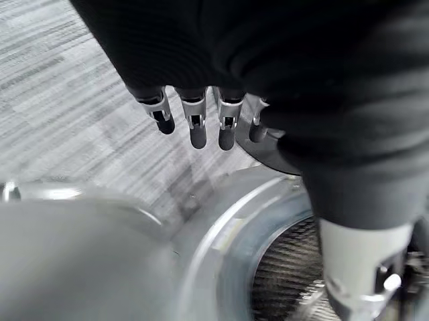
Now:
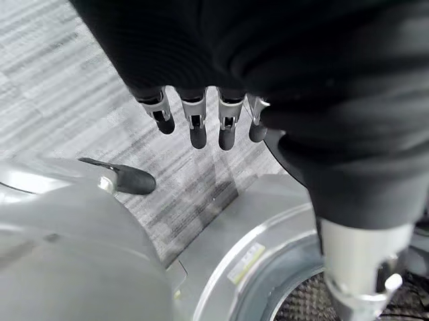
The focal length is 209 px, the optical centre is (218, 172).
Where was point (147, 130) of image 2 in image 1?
[128, 138]
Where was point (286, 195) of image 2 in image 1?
[254, 181]
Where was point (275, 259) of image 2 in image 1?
[250, 226]
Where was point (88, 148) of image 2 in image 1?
[75, 154]
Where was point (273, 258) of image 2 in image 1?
[249, 226]
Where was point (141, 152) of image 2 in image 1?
[124, 156]
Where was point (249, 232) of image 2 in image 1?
[227, 213]
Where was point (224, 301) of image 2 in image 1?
[213, 266]
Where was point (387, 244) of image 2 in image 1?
on the gripper
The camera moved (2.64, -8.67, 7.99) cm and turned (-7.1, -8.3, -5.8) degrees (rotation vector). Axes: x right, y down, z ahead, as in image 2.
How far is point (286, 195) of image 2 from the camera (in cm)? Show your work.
In image 1: (254, 181)
Lens distortion: small
Without the rotation = (254, 181) rotated by (7.1, 8.3, 5.8) degrees = (286, 160)
Shift in y = 160 − 195 = -35 px
Pixels from centre = 160 − 172 = -12 px
Depth = (focal length × move down − pixels from centre × move ahead) ÷ shift = (209 × (-8.67) − (-12) × 7.99) ÷ (-35) = (-1812.03 − (-95.88)) ÷ (-35) = -1716.15 ÷ (-35) = 49.0 cm
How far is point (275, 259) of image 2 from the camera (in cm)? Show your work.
In image 1: (250, 226)
Lens distortion: small
Without the rotation = (250, 226) rotated by (7.1, 8.3, 5.8) degrees = (276, 205)
Shift in y = 205 − 259 = -54 px
Pixels from centre = 205 − 172 = 33 px
Depth = (focal length × move down − pixels from centre × move ahead) ÷ shift = (209 × (-8.67) − 33 × 7.99) ÷ (-54) = (-1812.03 − 263.67) ÷ (-54) = -2075.7 ÷ (-54) = 38.4 cm
